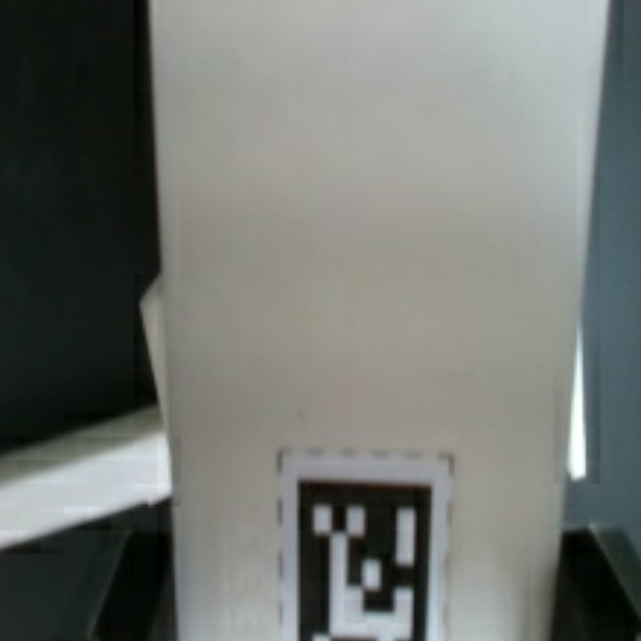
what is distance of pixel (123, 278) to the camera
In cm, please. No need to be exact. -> 26cm.
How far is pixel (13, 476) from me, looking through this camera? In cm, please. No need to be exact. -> 27cm.
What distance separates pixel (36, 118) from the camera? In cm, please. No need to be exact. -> 25cm.
